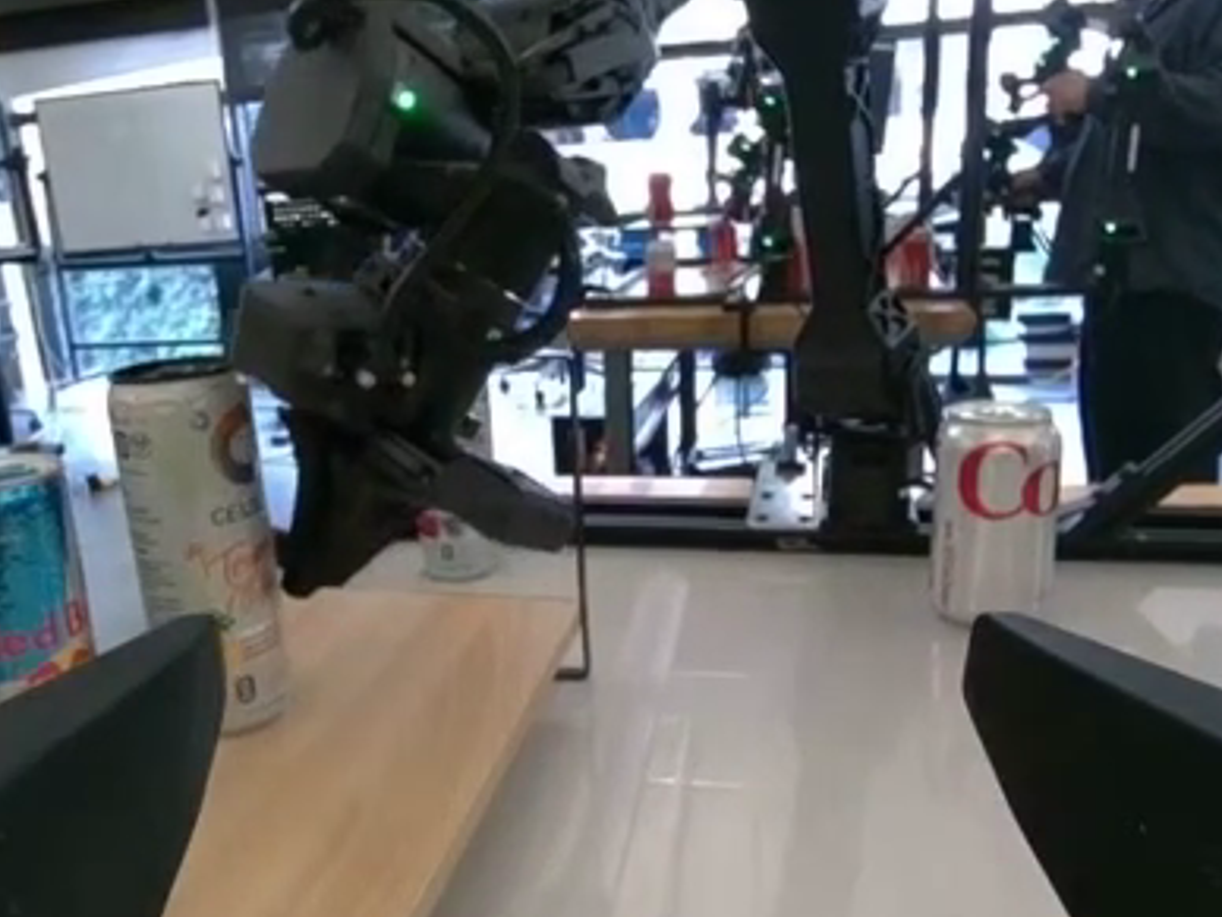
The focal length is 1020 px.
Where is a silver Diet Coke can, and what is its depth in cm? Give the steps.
Position in the image: (999, 436)
Endpoints: (938, 509), (1057, 517)
Size in pixels = sqrt((1057 - 938)^2 + (517 - 509)^2) = 119 px
Actual size ≈ 6.2 cm
Distance = focal length * actual size / size in pixels = 1020 * 6.2 / 119 = 53.1 cm
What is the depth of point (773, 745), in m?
0.495
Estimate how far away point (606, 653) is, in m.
0.602
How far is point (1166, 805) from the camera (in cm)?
7.9
